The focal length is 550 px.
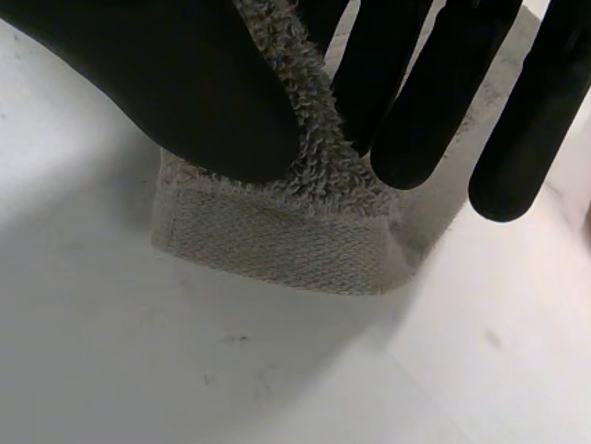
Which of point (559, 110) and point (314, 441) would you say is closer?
point (559, 110)

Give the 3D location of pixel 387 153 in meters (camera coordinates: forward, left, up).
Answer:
(0.126, -0.022, 0.016)

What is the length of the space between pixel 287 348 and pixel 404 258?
5.6cm

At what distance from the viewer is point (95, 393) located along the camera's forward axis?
117mm

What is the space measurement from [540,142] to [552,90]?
0.45 inches

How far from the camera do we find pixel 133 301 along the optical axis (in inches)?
5.19

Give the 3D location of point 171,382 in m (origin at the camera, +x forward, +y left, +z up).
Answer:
(0.126, 0.028, -0.036)

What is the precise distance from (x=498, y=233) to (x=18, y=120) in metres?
0.175

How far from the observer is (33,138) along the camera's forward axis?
0.467 ft

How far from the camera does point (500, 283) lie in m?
0.203

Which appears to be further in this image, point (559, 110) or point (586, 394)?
point (586, 394)

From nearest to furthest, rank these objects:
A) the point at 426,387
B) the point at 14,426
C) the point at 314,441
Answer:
the point at 14,426, the point at 314,441, the point at 426,387

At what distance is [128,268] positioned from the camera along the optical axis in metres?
0.135

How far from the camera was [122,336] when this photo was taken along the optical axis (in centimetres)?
12.6

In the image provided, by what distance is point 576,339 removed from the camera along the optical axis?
0.681ft

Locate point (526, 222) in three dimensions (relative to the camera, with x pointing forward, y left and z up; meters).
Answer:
(0.236, -0.103, 0.000)

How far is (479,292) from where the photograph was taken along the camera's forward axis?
0.640ft

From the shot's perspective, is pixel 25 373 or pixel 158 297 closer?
pixel 25 373

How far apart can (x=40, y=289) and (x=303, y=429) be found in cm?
6.9

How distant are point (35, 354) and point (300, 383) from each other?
0.202ft

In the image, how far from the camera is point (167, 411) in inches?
4.81

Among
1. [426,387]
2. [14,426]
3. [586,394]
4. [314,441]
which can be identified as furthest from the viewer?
[586,394]

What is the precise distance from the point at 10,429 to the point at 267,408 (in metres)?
0.054
